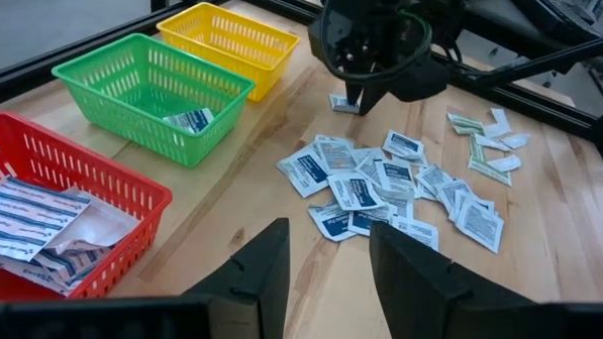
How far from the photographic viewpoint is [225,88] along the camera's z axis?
362 millimetres

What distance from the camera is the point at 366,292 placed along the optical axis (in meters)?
0.27

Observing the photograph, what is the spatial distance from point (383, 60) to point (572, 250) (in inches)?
12.05

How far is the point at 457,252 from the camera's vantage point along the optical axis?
1.067 ft

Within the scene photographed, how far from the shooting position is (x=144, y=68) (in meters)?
0.38

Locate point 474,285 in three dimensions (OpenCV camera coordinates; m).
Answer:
(0.034, 0.023, 0.064)

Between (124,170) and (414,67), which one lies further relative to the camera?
(414,67)

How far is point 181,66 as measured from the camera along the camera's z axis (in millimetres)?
366

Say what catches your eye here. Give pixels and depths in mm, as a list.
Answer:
- yellow basket [230,42]: 484 mm
- red basket [69,174]: 254 mm

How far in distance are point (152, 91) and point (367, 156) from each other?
0.883 feet

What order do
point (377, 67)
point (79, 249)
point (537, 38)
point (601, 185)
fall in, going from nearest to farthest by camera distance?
point (79, 249)
point (377, 67)
point (601, 185)
point (537, 38)

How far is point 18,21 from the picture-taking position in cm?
193.4

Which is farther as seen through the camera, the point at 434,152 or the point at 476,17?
the point at 476,17

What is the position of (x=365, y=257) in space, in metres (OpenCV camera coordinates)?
(0.058, 0.081, 0.297)

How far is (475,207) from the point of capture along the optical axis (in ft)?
1.22

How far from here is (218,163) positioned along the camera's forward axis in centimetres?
33.6

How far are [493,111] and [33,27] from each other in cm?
245.1

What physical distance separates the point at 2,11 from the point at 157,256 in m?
2.59
